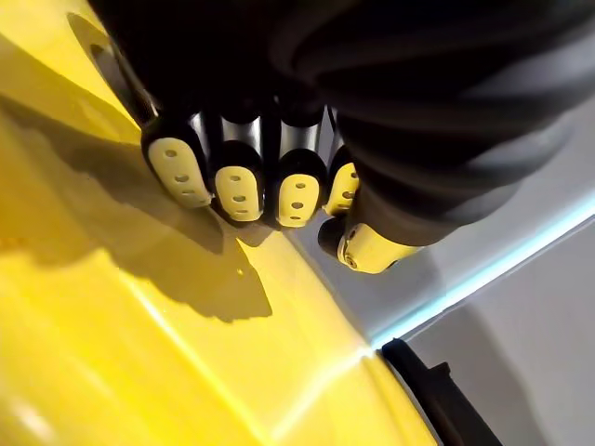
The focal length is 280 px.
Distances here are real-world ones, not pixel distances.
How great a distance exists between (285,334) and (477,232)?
0.89m

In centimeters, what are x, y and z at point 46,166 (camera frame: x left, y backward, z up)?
(5.4, -5.9, 1.4)

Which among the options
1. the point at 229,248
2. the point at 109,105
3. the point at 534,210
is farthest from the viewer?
the point at 534,210

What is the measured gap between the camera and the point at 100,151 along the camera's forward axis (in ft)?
0.29

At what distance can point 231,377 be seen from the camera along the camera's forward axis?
0.194ft

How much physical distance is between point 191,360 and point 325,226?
8.5 centimetres

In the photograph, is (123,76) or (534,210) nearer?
(123,76)

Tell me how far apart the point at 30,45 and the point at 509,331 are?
3.670ft

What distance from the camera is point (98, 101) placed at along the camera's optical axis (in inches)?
3.71

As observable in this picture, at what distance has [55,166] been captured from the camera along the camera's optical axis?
0.06m

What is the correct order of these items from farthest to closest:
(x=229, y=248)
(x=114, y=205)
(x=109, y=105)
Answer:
(x=229, y=248), (x=109, y=105), (x=114, y=205)

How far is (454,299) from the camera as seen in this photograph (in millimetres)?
854

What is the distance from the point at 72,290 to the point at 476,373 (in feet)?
3.63

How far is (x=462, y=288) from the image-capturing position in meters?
0.85

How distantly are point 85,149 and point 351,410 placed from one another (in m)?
0.14

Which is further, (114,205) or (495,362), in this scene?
(495,362)

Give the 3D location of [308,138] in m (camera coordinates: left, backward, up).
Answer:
(-0.001, -0.096, 0.032)

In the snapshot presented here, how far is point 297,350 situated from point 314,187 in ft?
0.21

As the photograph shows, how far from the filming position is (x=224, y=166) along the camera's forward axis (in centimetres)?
9.1

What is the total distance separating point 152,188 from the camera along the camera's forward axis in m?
0.09

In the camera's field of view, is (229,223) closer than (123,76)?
No

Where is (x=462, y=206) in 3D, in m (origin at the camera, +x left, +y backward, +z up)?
(-0.036, -0.064, 0.006)

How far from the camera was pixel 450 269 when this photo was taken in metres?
0.84
